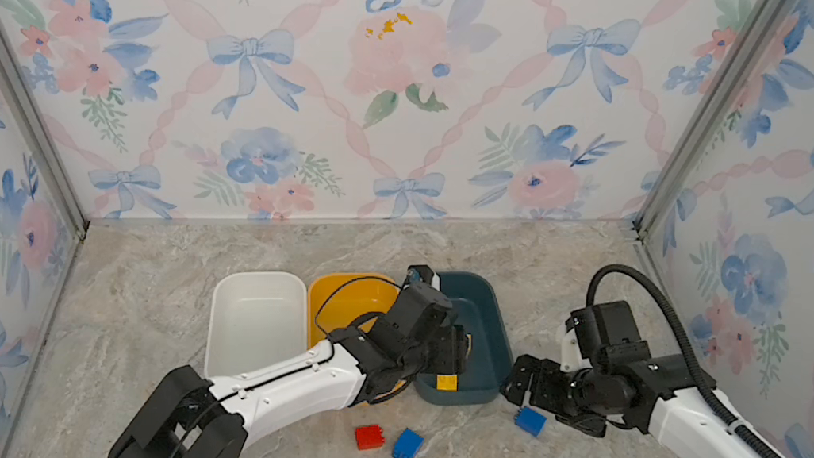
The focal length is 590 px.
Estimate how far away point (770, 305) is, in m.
0.923
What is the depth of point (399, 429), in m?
0.942
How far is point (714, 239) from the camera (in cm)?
105.5
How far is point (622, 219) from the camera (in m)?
1.267
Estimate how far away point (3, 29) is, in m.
0.939
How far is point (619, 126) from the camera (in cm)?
109.1
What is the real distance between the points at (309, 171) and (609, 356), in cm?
69.5
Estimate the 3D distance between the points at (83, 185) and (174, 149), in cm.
21.3
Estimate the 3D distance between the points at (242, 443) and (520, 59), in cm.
82.2
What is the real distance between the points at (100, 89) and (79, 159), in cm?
16.6
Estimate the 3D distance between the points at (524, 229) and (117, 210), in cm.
85.2
